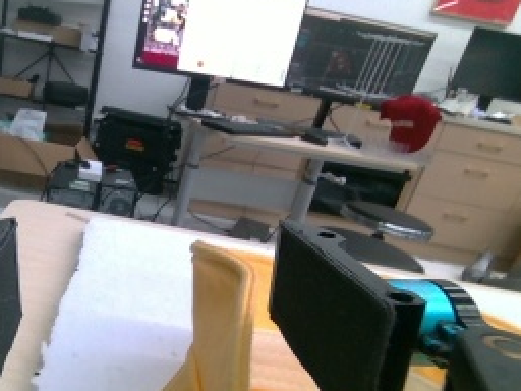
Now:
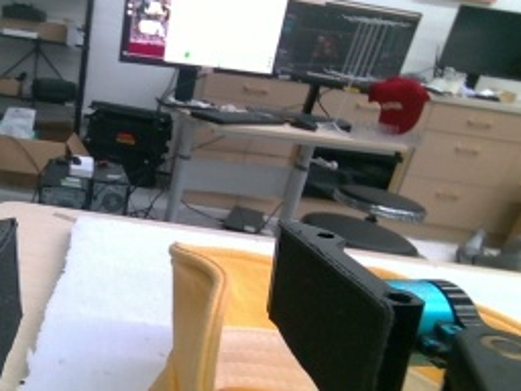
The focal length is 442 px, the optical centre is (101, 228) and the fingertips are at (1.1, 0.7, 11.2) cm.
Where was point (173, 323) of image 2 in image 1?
[194, 318]
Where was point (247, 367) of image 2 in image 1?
[260, 368]
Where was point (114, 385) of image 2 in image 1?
[128, 381]
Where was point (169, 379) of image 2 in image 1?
[190, 375]
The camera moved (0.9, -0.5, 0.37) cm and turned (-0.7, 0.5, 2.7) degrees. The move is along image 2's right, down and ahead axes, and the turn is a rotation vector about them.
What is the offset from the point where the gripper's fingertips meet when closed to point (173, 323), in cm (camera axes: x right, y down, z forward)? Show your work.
Same point in image 1: (194, 318)
Lens distortion: small
Without the rotation = (194, 318) rotated by (0.7, -0.5, -2.7) degrees = (194, 308)
Disparity in x = 194 - 173 = 21 px
Pixels from centre = 194 - 101 = 93 px
Depth = (focal length * move right - pixels from centre * move ahead) / disparity = (442 * 0.9 - 93 * 0.37) / 21 = (397.8 - 34.41) / 21 = 363.39 / 21 = 17.3 cm
Right of the camera = (x - centre x) * depth / focal length = (173 - 101) * 17.3 / 442 = 2.8 cm
Down from the camera = (y - centre y) * depth / focal length = (323 - 228) * 17.3 / 442 = 3.7 cm
Offset = (right, down, depth) - fingertips = (2.8, 3.7, 17.3) - (1.1, 0.7, 11.2) = (1.7, 3.0, 6.1) cm
Between the fingers? no
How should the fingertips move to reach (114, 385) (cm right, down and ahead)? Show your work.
Same point in image 1: (128, 381)
Lens distortion: small
Without the rotation = (128, 381) rotated by (0.7, -0.5, -2.7) degrees = (131, 374)
Disparity in x = 131 - 114 = 17 px
Pixels from centre = 131 - 101 = 30 px
Depth = (focal length * move right - pixels from centre * move ahead) / disparity = (442 * 0.9 - 30 * 0.37) / 17 = (397.8 - 11.1) / 17 = 386.7 / 17 = 22.7 cm
Right of the camera = (x - centre x) * depth / focal length = (114 - 101) * 22.7 / 442 = 0.7 cm
Down from the camera = (y - centre y) * depth / focal length = (385 - 228) * 22.7 / 442 = 8.1 cm
Offset = (right, down, depth) - fingertips = (0.7, 8.1, 22.7) - (1.1, 0.7, 11.2) = (-0.4, 7.4, 11.5) cm
Between the fingers? no
